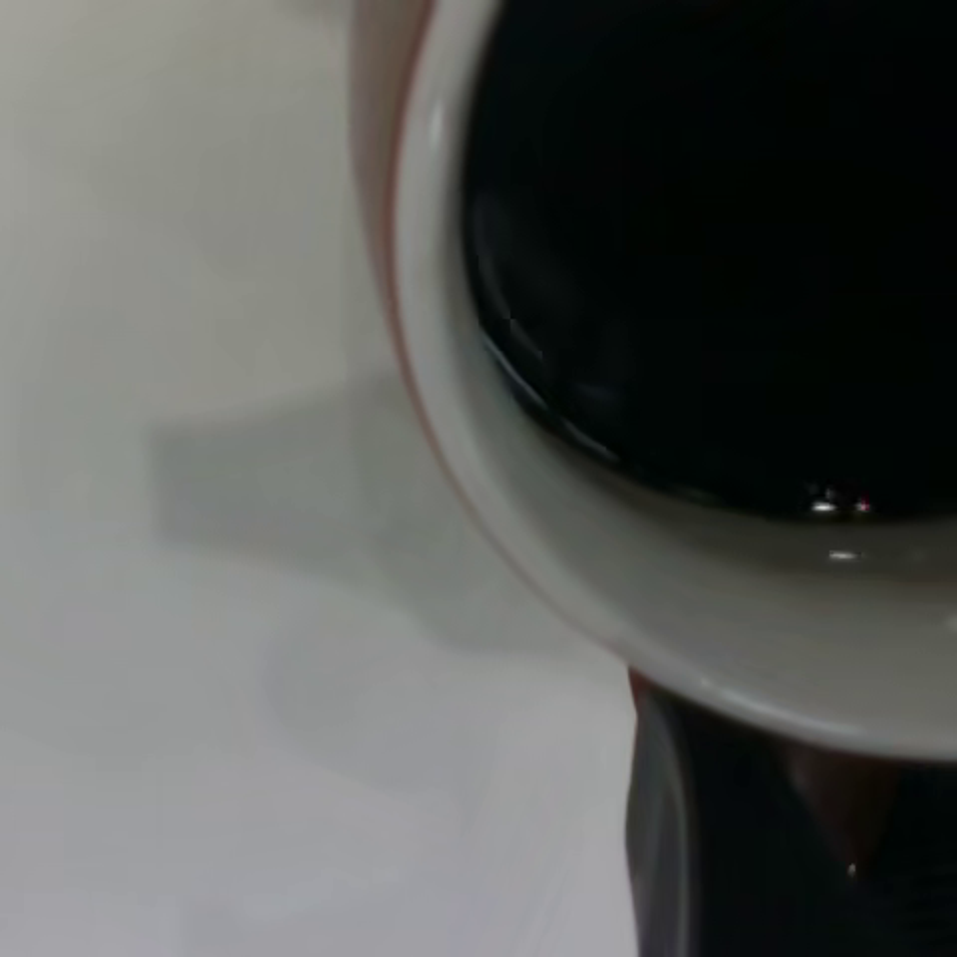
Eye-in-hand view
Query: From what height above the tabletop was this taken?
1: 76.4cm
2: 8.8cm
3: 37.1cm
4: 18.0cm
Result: 4
